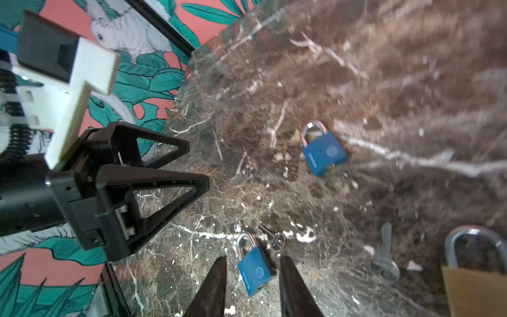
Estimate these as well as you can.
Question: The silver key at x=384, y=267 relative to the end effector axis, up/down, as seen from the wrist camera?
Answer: The up/down move of the end effector in its own frame that lines it up with the silver key at x=384, y=267 is 4.5 centimetres down.

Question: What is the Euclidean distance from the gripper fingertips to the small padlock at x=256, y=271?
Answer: The gap between the jaw tips and the small padlock at x=256, y=271 is about 12.1 centimetres.

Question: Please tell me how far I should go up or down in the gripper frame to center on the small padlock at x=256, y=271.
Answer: The up/down offset of the small padlock at x=256, y=271 from the tool axis, in the gripper's own frame, is 10.1 centimetres down.

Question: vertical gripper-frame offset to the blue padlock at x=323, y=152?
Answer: The up/down offset of the blue padlock at x=323, y=152 from the tool axis, in the gripper's frame, is 1.1 centimetres up.

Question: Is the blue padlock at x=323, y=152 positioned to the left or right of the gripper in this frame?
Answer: Aligning the TCP with the blue padlock at x=323, y=152 requires a shift to the right.

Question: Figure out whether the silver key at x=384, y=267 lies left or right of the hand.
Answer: Compared with the jaws, the silver key at x=384, y=267 is off to the right.

